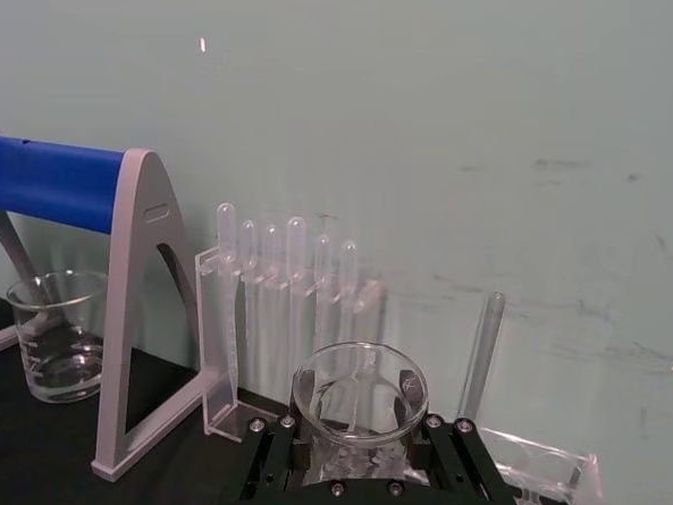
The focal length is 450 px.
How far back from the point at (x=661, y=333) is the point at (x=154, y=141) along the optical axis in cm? approximately 14.7 cm
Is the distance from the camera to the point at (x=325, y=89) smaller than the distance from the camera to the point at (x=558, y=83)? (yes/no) no
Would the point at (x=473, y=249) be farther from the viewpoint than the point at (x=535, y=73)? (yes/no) yes
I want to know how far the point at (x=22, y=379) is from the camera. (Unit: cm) approximately 50.0 cm
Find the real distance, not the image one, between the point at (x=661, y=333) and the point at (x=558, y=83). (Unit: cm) approximately 18.8 cm
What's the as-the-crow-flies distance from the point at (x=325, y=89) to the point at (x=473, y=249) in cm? approximately 17.6 cm
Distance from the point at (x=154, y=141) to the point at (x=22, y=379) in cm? approximately 31.0 cm
